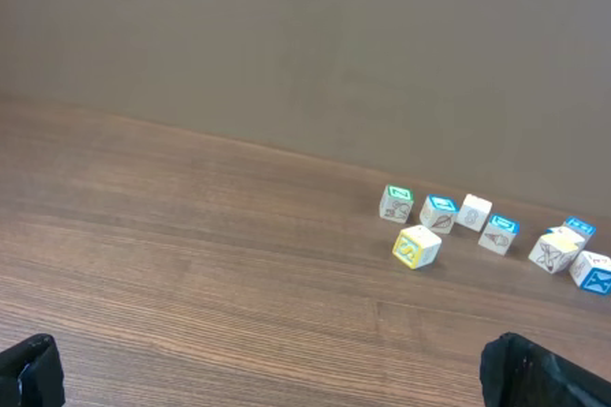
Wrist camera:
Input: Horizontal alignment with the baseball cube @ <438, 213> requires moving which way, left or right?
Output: right
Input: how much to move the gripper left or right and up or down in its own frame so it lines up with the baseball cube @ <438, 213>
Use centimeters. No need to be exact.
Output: 17 cm to the right; 16 cm down
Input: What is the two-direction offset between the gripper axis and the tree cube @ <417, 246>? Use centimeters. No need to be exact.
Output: 13 cm to the right; 16 cm down
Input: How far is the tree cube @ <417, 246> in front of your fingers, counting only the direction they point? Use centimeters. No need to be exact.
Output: 29 cm
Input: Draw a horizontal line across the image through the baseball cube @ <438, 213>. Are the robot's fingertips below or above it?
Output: below
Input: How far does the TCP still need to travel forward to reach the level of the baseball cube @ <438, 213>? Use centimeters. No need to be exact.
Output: 37 cm
